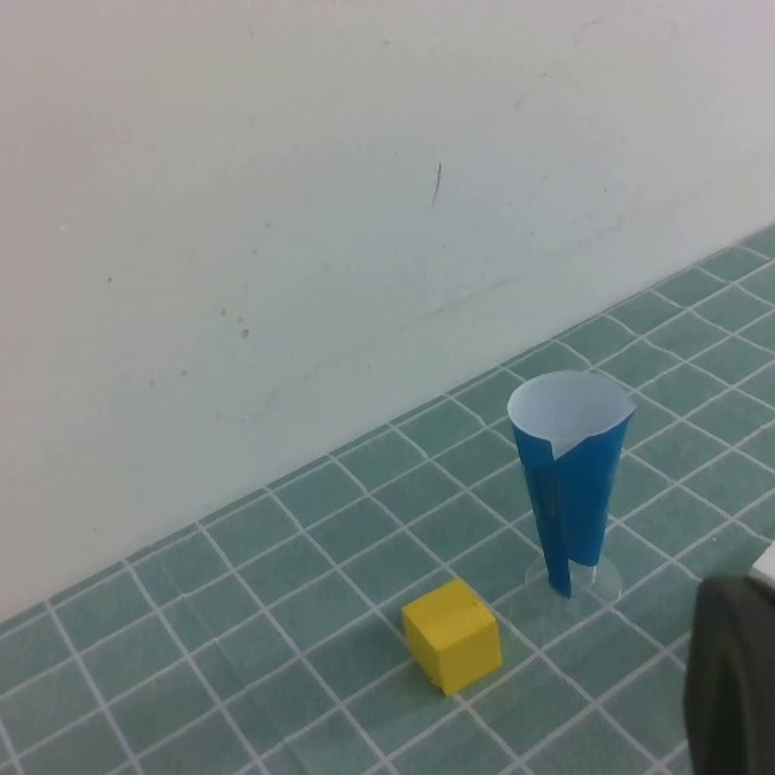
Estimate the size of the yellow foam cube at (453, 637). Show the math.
Physical size ≈ 5.1 cm
Opposite edges: (428, 592), (478, 679)
Size in the image = √((478 - 428)² + (679 - 592)²) = 100 px
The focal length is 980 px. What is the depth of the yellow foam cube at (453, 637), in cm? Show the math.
Depth = focal length · physical size / size in the image = 980 · 5.1 / 100 = 50.0 cm
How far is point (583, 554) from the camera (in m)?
0.524
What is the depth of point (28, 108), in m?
0.475
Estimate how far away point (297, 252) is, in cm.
60.3
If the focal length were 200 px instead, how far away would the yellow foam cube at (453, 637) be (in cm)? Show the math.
Depth = focal length · physical size / size in the image = 200 · 5.1 / 100 = 10.2 cm
